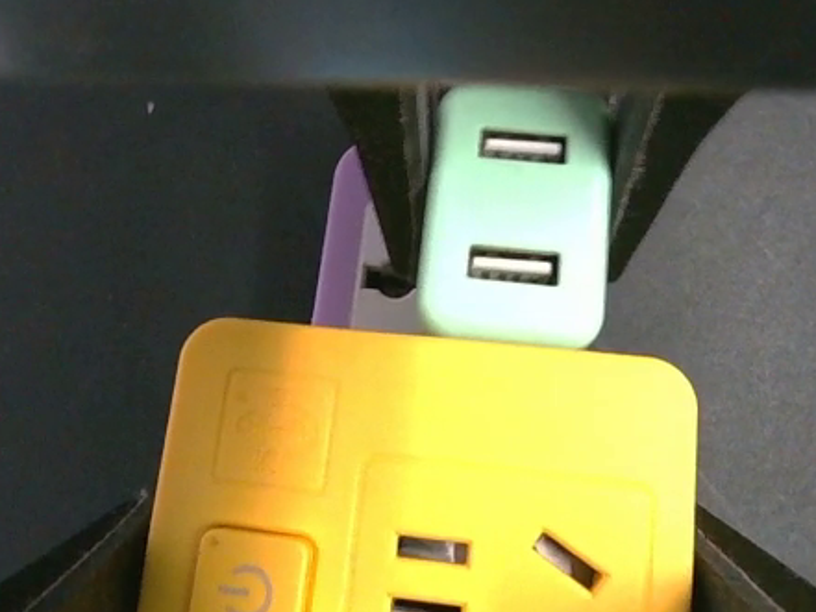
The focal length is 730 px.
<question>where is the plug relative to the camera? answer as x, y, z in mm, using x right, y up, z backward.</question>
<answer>(15, 10, -100)</answer>
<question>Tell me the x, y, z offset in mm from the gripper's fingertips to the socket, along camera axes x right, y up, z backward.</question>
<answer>(1, 8, 19)</answer>
